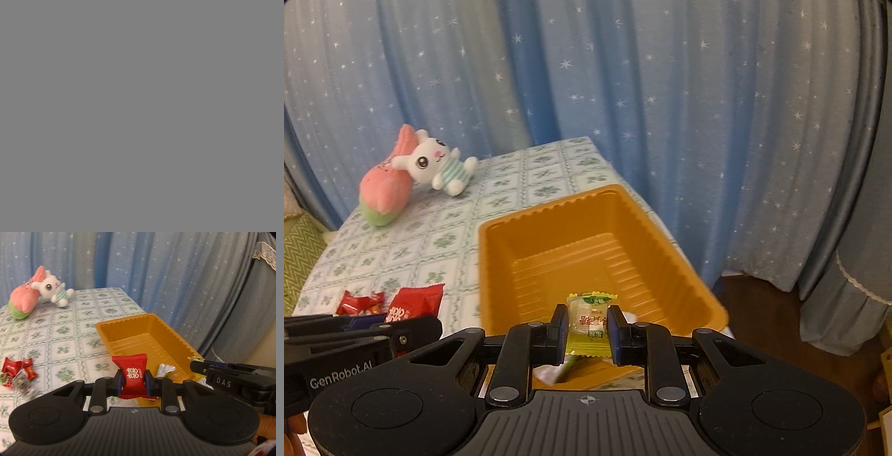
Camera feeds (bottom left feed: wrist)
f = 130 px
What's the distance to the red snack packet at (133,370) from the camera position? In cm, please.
Approximately 13.9 centimeters.
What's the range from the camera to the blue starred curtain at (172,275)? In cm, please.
76.6 centimeters or so.
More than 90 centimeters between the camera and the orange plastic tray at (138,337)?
Nope
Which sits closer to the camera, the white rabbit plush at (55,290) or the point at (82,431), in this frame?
Closer: the point at (82,431)
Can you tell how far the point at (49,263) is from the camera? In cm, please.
I'd estimate 56.0 centimeters.
